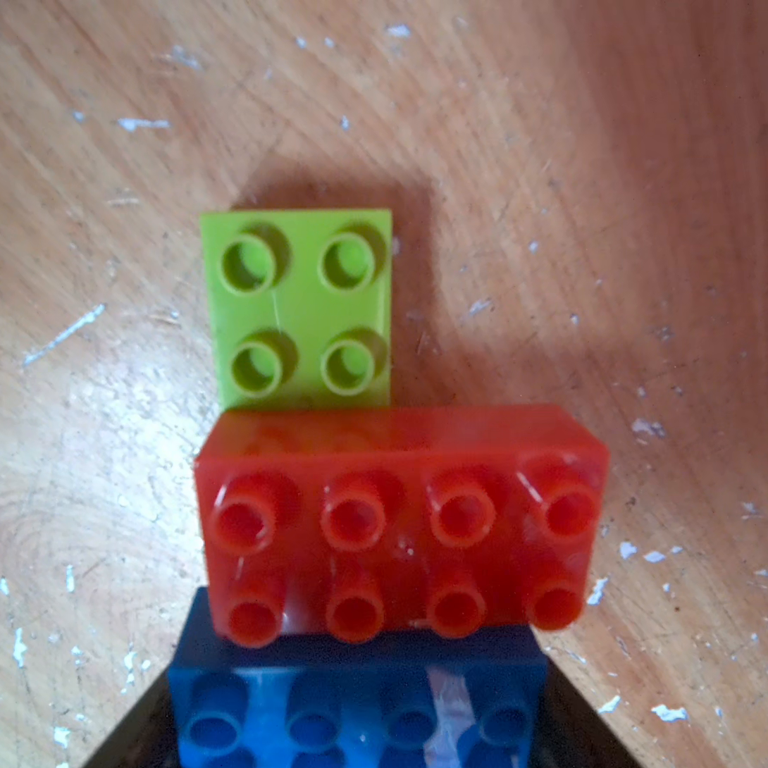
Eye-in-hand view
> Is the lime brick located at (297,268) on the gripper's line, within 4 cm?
No
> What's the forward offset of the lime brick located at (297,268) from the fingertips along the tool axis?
19 mm
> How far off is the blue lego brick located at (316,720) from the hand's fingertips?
18 mm
